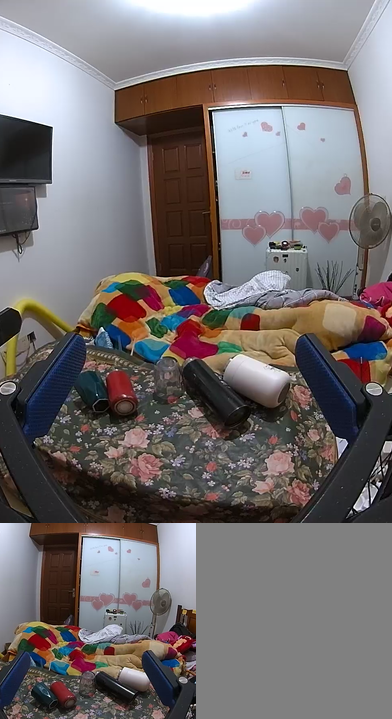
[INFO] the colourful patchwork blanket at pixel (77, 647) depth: 40in
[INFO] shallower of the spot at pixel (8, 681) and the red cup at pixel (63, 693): the spot at pixel (8, 681)
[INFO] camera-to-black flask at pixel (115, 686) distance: 18in
